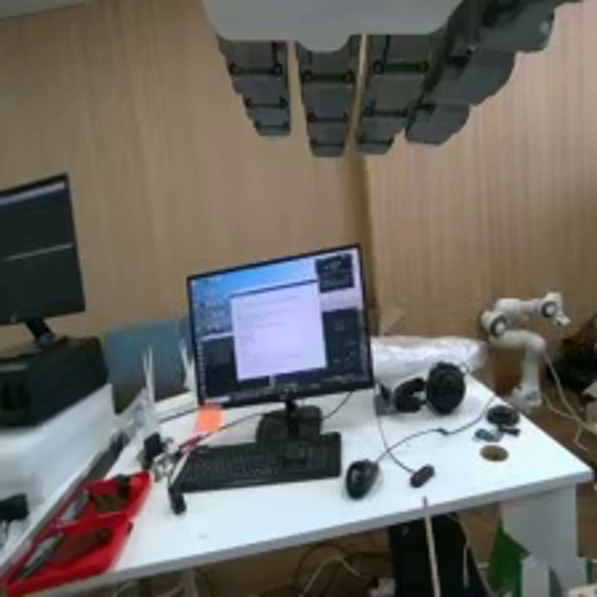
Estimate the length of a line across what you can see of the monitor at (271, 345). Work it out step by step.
Physical size ≈ 53.2 cm
Opposite edges: (194, 355), (369, 333)
Size in the image = √((369 - 194)² + (355 - 333)²) = 176 px
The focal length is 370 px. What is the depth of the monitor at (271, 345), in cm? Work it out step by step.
Distance = focal length · physical size / size in the image = 370 · 53.2 / 176 = 111.8 cm
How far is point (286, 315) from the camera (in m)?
1.10
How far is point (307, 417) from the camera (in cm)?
113.8
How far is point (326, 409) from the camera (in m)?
1.20
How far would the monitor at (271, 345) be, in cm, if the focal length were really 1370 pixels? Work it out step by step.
Distance = focal length · physical size / size in the image = 1370 · 53.2 / 176 = 414.1 cm
